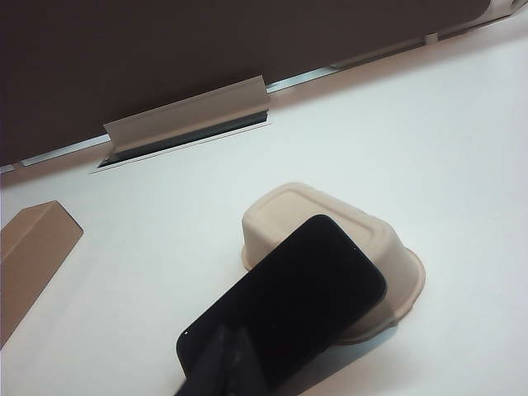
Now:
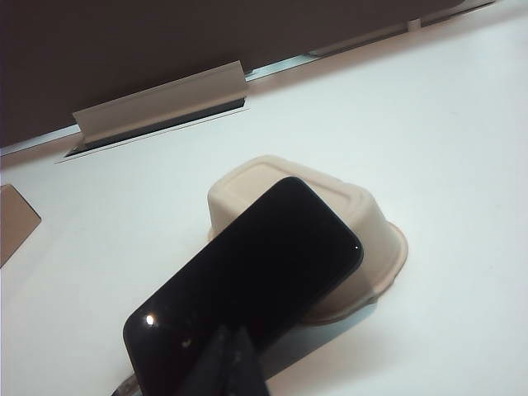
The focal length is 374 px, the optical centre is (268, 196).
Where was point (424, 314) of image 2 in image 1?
[439, 339]
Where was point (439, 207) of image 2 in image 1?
[454, 235]
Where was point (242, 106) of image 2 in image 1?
[264, 120]
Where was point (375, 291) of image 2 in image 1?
[396, 315]
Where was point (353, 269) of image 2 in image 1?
[377, 302]
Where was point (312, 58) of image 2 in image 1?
[331, 71]
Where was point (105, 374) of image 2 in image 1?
[158, 383]
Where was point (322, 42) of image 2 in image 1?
[342, 56]
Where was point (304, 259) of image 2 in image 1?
[334, 291]
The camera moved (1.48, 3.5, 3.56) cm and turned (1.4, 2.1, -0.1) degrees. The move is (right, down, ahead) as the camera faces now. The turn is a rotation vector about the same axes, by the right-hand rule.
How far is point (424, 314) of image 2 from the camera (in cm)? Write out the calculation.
Match in image 1: (439, 339)
Lens distortion: small
Without the rotation = (439, 339) rotated by (-1.4, -2.1, 0.1) degrees = (424, 347)
Parallax in y = 347 - 314 = 33 px
Pixels from centre = 347 - 196 = 151 px
Depth = (focal length × move down - pixels from centre × move ahead) / parallax = (374 × 3.5 - 151 × 3.56) / 33 = (1309 - 537.56) / 33 = 771.44 / 33 = 23.4 cm
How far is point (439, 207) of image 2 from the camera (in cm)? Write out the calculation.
Match in image 1: (454, 235)
Lens distortion: small
Without the rotation = (454, 235) rotated by (-1.4, -2.1, 0.1) degrees = (438, 244)
Parallax in y = 244 - 207 = 37 px
Pixels from centre = 244 - 196 = 48 px
Depth = (focal length × move down - pixels from centre × move ahead) / parallax = (374 × 3.5 - 48 × 3.56) / 37 = (1309 - 170.88) / 37 = 1138.12 / 37 = 30.8 cm
